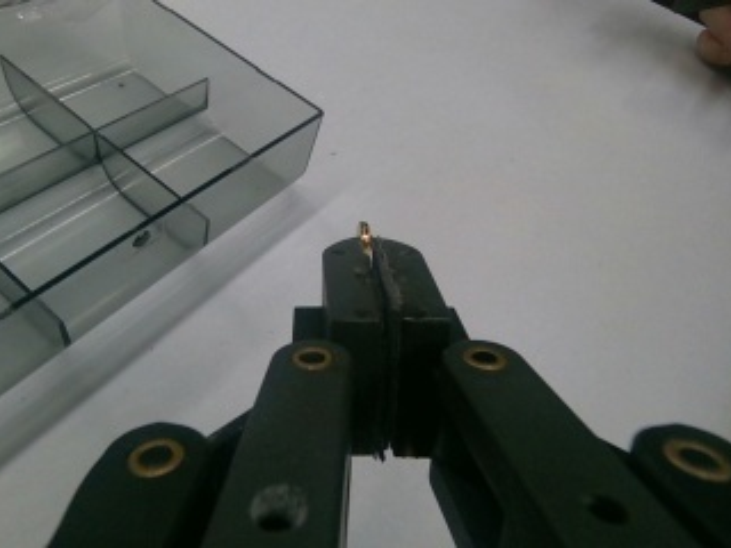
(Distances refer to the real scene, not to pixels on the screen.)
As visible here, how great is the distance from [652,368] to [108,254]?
22.4 cm

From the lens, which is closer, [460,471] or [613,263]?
[460,471]

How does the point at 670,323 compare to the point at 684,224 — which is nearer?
the point at 670,323

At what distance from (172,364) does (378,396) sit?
0.348ft

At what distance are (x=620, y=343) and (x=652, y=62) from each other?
0.316 meters

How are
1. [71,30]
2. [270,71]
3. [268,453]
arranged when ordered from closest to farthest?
[268,453] < [71,30] < [270,71]

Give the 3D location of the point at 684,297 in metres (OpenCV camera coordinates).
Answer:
(0.159, 0.012, 0.264)

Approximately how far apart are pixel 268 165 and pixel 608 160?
0.233 m

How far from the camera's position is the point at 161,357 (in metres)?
0.164

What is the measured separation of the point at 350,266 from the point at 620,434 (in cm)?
15.6

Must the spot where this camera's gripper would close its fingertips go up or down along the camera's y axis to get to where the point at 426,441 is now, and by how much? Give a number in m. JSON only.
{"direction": "down", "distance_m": 0.027}

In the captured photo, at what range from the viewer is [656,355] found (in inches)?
9.23

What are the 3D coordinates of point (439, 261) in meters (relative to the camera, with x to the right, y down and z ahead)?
(0.033, -0.006, 0.229)

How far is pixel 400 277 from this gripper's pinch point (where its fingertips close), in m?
0.017

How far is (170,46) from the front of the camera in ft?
0.717

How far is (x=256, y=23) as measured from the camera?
0.304 m

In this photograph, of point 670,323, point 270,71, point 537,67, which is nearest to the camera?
point 670,323

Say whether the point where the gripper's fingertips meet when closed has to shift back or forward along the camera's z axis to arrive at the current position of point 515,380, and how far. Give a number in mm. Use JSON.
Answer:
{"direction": "back", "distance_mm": 40}

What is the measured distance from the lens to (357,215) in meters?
0.230

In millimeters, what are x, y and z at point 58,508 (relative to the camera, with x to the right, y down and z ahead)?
(-86, 66, 131)

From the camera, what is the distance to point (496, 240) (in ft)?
0.814

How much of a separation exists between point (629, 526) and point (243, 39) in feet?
1.008

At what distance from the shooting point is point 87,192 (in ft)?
0.624

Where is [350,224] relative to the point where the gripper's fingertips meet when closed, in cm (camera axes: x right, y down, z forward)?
(-0.6, -2.4, 11.4)

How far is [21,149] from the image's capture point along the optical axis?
7.63 inches

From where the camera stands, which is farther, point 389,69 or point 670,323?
point 389,69

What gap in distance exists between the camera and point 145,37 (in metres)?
0.223
